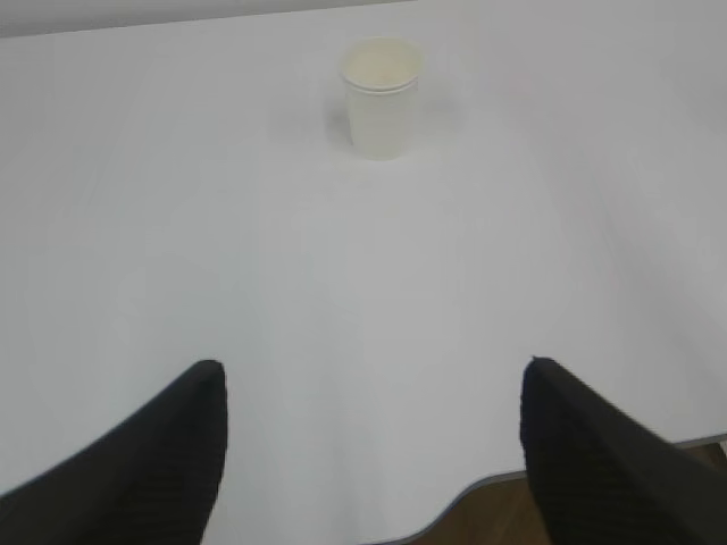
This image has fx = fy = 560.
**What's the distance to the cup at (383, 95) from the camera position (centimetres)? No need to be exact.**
It's 45 centimetres away.

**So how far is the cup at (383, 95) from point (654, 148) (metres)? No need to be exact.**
Approximately 0.27 metres.

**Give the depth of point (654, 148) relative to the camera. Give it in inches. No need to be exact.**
Maybe 21 inches.

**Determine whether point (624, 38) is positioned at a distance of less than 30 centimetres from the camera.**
no

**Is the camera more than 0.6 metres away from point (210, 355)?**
no

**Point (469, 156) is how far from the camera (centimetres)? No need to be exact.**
Depth: 52 centimetres.

